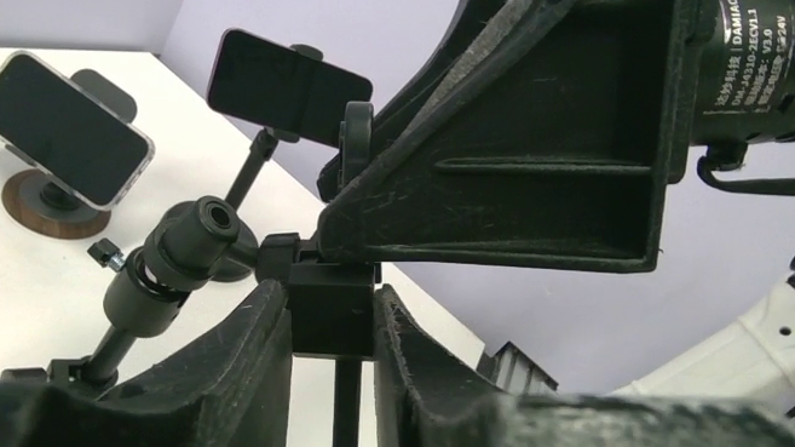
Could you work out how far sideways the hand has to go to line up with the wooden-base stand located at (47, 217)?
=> Left by 26.9 centimetres.
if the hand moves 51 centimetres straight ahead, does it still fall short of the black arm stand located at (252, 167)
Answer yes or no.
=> No.
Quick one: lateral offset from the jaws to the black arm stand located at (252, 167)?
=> Left by 9.5 centimetres.
